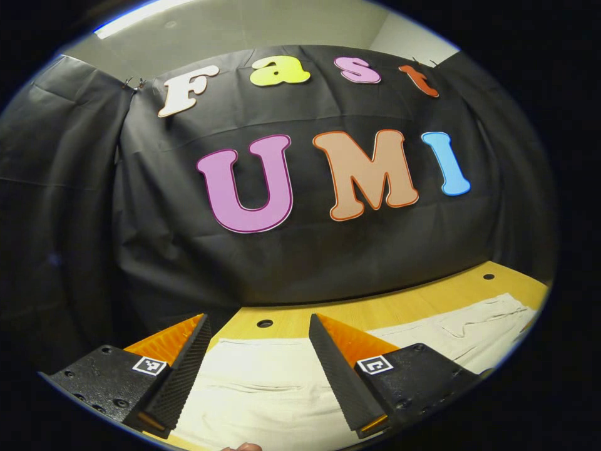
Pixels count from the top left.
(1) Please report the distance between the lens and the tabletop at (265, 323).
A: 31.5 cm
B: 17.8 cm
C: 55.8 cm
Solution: C
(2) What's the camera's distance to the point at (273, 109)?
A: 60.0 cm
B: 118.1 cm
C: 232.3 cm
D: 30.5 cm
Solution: A
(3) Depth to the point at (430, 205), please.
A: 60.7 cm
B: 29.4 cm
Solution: A
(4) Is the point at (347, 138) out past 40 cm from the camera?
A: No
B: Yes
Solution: B
